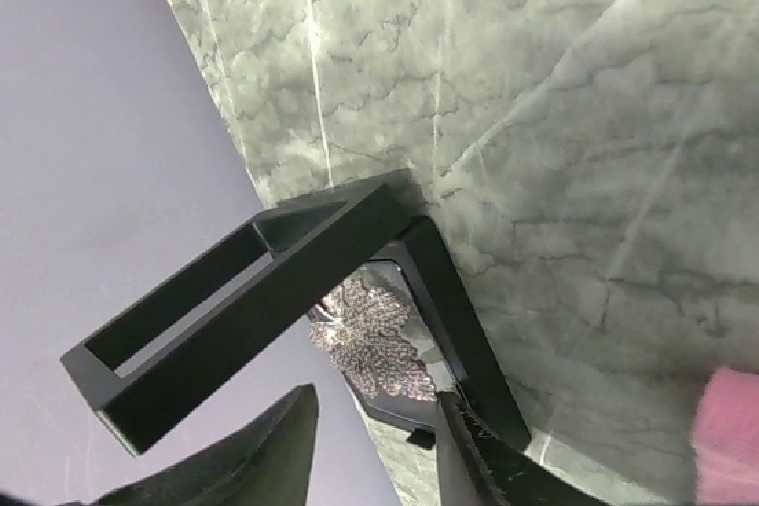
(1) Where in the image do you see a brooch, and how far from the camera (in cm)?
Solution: (362, 337), 15.3cm
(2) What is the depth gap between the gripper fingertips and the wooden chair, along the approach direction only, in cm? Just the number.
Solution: Can't see any wooden chair.
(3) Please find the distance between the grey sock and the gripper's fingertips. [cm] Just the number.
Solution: Not in view.
